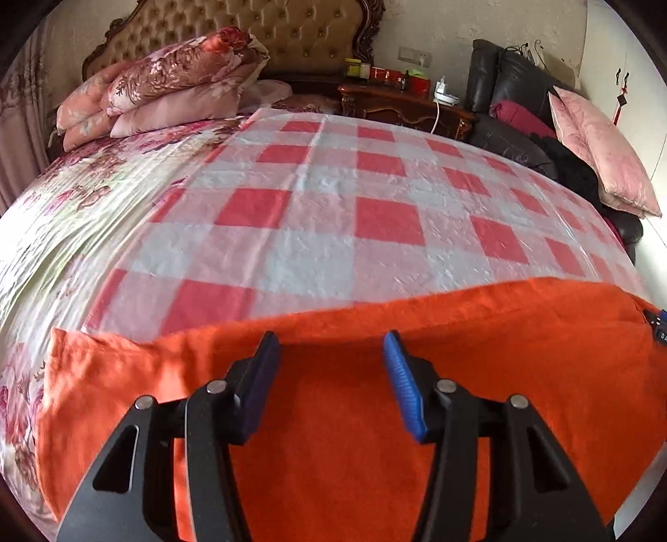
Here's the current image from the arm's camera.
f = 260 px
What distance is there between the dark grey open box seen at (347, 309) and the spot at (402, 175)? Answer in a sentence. This image doesn't seem to have a dark grey open box in it.
between the spot at (505, 128) and the spot at (432, 263) which is further from camera
Answer in a sentence. Of the spot at (505, 128) and the spot at (432, 263), the one with the larger depth is the spot at (505, 128).
Give a pixel on a red-and-white checked plastic sheet, and its distance along the optical axis in millimeters. (334, 217), 210 mm
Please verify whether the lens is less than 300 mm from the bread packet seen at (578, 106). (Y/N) I don't see a bread packet.
